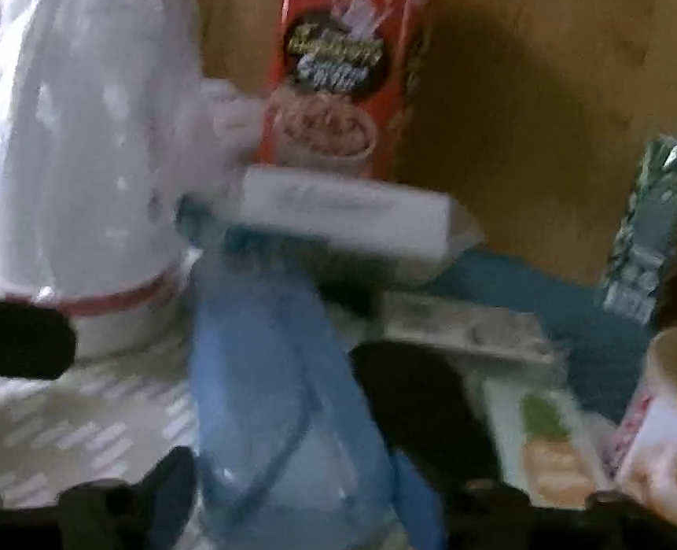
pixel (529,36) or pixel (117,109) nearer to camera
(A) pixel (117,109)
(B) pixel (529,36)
A
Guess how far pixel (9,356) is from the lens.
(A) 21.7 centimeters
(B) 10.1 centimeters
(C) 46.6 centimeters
B
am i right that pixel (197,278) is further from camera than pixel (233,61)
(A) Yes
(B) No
B
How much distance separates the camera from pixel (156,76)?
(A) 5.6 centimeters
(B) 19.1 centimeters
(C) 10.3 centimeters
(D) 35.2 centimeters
B
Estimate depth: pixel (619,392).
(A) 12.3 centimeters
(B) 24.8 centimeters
B
